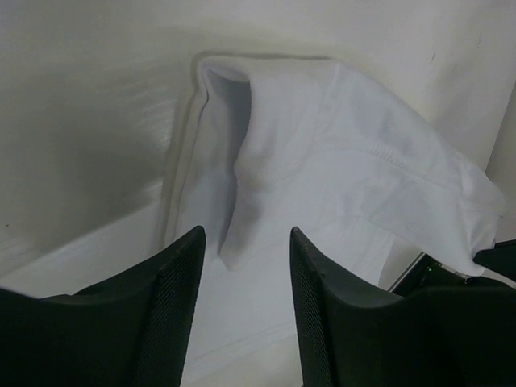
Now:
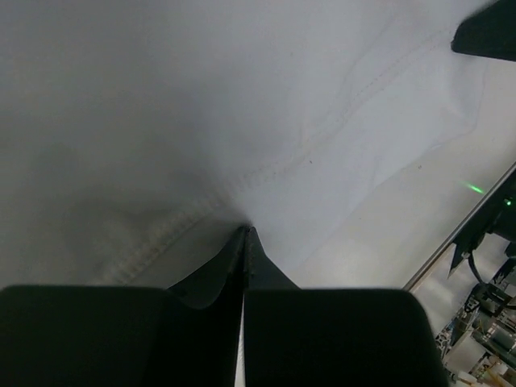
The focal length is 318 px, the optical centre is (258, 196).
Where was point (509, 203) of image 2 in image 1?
[430, 269]
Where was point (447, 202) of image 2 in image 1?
[392, 251]
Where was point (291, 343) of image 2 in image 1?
on the gripper
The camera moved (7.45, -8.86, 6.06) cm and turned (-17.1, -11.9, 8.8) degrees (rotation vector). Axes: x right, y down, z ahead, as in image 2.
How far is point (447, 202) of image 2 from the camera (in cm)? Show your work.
Same point in image 1: (392, 251)
Lens distortion: small
With the camera's turn undone = (392, 251) rotated by (17.1, 11.9, -8.8) degrees = (480, 127)
Shift in y = 127 − 202 = -75 px
Pixels from centre = 127 − 196 = -69 px
Depth = (focal length × move down − pixels from centre × move ahead) ÷ shift = (318 × (-8.86) − (-69) × 6.06) ÷ (-75) = (-2817.48 − (-418.14)) ÷ (-75) = -2399.34 ÷ (-75) = 32.0 cm
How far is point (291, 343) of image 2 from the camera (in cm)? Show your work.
Same point in image 1: it moves with the camera, so can't triangulate
Depth ≈ 3.1 cm
